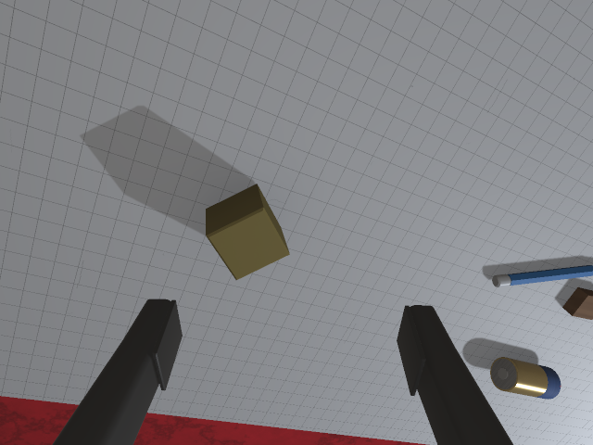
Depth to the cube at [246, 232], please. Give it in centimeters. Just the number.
19.6
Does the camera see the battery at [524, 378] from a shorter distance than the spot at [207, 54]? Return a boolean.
false
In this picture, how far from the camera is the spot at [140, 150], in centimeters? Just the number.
19.9
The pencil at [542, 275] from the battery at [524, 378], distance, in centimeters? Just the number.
8.8
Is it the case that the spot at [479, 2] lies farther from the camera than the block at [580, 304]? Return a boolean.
false
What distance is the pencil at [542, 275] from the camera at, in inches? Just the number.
11.3
